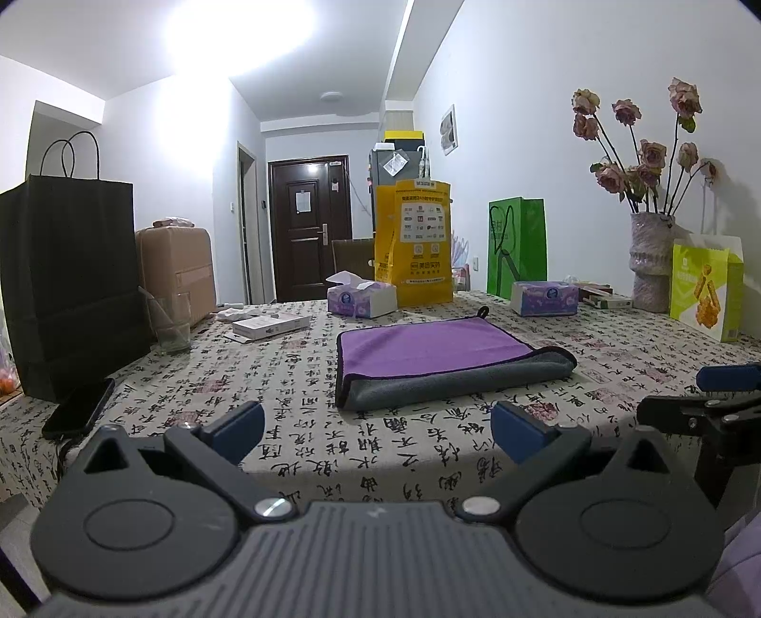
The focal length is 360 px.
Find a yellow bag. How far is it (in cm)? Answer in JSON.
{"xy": [413, 258], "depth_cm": 81.6}
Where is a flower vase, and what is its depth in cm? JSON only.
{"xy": [651, 252], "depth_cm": 62.8}
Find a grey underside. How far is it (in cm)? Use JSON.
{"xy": [376, 393], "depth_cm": 35.7}
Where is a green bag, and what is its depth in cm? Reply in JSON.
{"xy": [516, 219], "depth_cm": 82.2}
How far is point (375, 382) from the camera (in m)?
0.38
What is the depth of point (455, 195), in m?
2.56
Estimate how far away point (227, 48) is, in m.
2.21
